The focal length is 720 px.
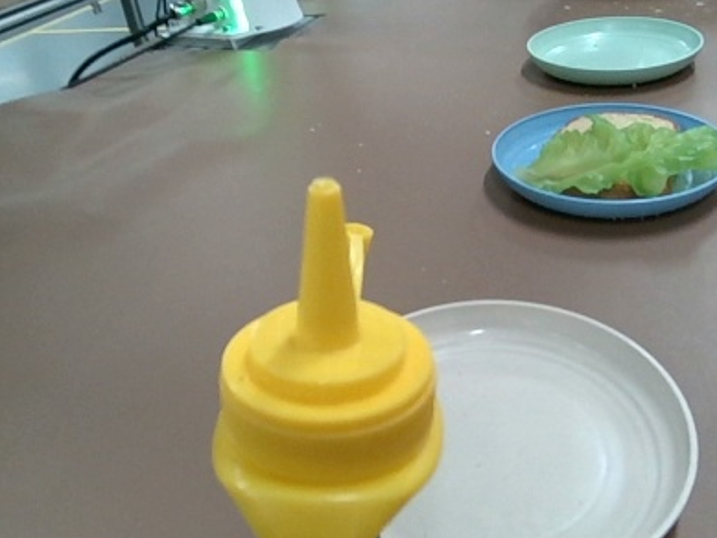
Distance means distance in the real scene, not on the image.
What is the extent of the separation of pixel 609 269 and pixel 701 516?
0.683ft

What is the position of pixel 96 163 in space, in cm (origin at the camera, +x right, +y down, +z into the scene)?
(-28.2, -11.5, 77.8)

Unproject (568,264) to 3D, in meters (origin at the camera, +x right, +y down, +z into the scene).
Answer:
(0.153, -0.003, 0.513)

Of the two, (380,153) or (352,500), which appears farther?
(380,153)

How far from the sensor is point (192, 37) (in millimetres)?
1141

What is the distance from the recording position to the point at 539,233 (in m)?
0.551

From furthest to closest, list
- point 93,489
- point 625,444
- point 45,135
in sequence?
point 45,135, point 93,489, point 625,444

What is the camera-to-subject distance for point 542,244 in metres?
0.538

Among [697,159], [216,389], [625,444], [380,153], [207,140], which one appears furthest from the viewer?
[207,140]

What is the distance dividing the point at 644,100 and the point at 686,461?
0.521 metres

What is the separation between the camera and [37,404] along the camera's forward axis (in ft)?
1.502

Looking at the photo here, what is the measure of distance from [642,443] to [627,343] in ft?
0.195

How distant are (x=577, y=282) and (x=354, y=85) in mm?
486

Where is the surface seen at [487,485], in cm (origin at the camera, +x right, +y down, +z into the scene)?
(6.4, 10.8, 35.2)

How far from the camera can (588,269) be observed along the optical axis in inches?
19.79

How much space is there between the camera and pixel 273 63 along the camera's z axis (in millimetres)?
1008

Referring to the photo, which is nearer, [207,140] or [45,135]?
[207,140]

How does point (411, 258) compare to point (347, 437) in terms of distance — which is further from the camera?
point (411, 258)

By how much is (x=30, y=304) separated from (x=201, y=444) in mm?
233

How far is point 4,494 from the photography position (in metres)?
0.397

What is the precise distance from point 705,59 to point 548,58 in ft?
0.600

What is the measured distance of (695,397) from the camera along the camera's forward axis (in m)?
0.389

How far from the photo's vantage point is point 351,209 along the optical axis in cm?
62.0
